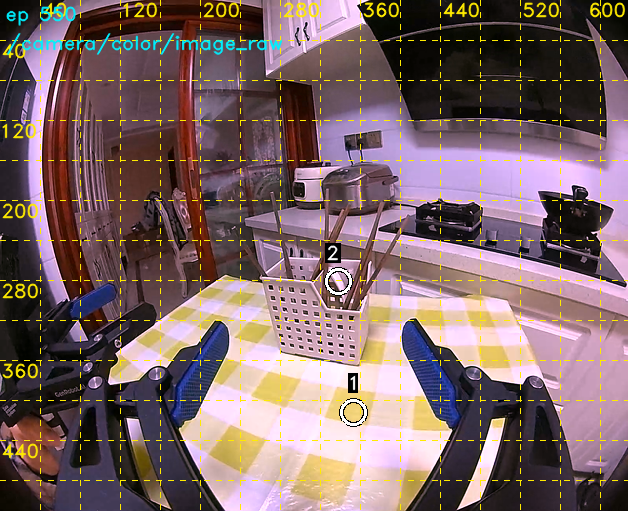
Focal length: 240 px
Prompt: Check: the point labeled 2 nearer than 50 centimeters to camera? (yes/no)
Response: yes

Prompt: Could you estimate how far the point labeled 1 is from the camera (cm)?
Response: about 27.1 centimeters

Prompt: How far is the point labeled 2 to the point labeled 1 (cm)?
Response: about 19.7 centimeters

